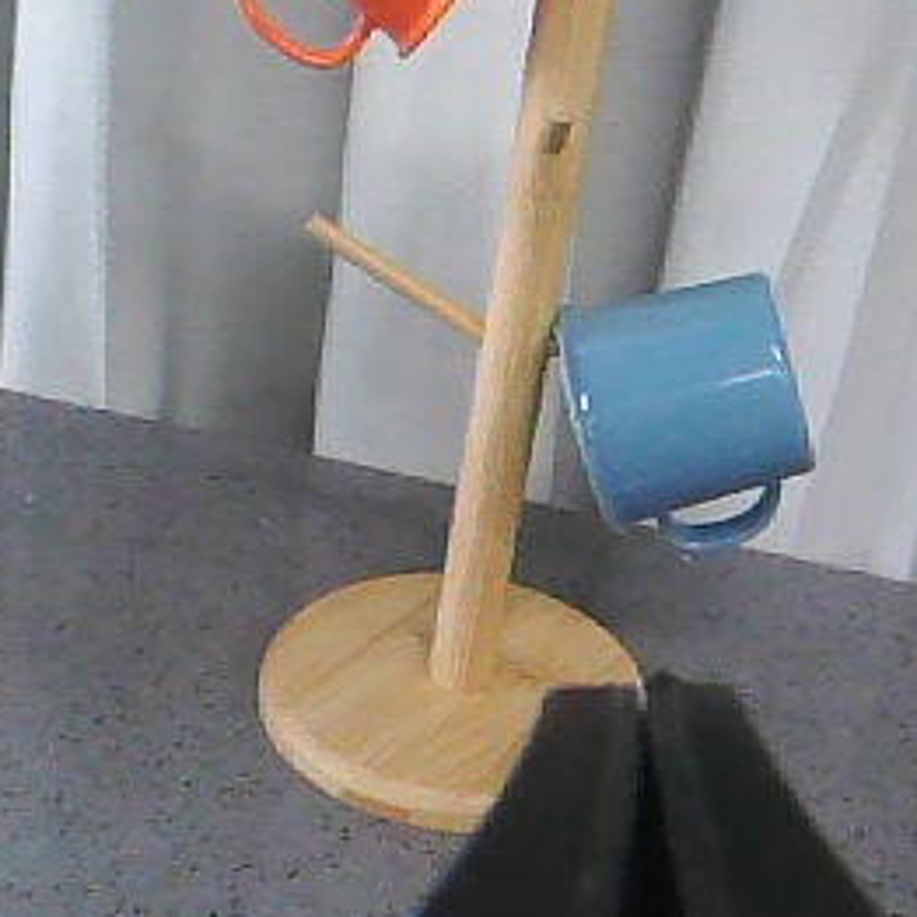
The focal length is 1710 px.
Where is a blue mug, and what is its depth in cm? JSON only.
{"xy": [684, 397], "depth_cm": 50.9}
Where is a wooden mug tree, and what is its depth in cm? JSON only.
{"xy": [404, 687], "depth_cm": 56.3}
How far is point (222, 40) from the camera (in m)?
0.674
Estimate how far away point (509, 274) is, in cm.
51.2
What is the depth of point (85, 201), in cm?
67.9
